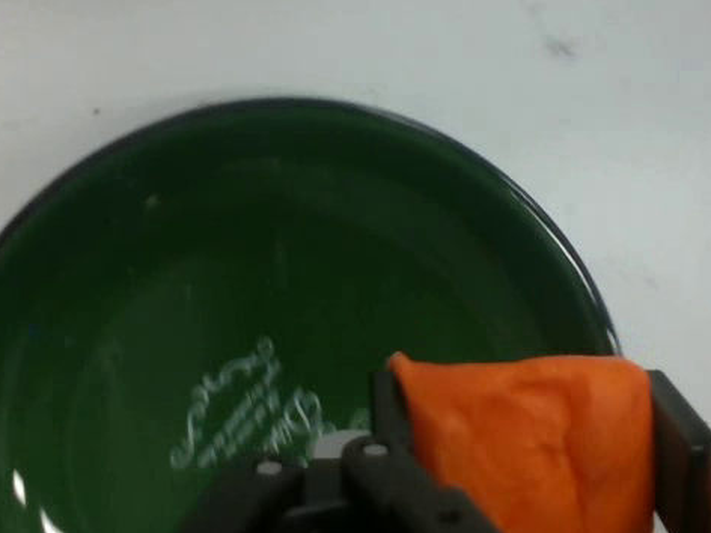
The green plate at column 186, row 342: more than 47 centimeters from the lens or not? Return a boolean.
False
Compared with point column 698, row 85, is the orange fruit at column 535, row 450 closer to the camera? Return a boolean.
True
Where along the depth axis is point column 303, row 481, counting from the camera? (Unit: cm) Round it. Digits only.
13
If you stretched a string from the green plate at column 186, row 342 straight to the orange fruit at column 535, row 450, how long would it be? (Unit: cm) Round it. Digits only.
19
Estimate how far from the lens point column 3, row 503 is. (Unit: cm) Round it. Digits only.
30
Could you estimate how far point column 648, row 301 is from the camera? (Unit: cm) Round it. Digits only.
33
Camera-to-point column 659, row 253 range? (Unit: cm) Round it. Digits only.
33
